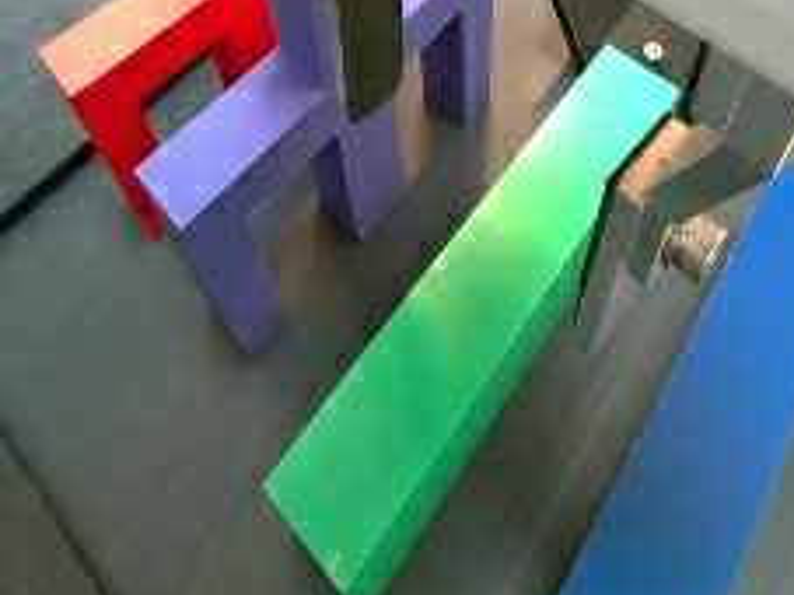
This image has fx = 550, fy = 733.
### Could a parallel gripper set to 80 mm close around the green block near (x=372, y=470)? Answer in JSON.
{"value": true}

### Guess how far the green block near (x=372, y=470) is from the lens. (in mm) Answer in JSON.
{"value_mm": 170}

